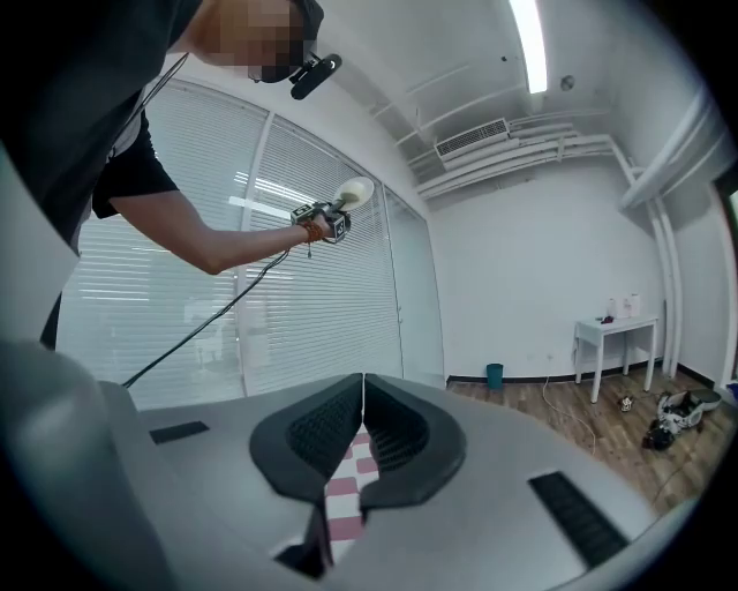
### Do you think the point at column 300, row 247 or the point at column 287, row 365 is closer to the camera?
The point at column 287, row 365.

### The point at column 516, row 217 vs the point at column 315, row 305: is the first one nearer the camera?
No.

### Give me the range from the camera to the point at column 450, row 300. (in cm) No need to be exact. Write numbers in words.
Two hundred twenty-eight centimetres.

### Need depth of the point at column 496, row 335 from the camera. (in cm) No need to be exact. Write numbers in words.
One hundred ninety-two centimetres.

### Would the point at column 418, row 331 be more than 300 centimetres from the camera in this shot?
No.

